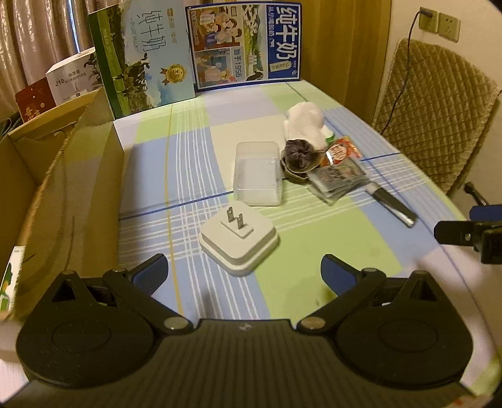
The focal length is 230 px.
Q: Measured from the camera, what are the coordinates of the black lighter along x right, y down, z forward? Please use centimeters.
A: (18.7, 0.7, 25.2)
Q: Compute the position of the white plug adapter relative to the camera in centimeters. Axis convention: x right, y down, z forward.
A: (-0.5, 3.7, 21.1)
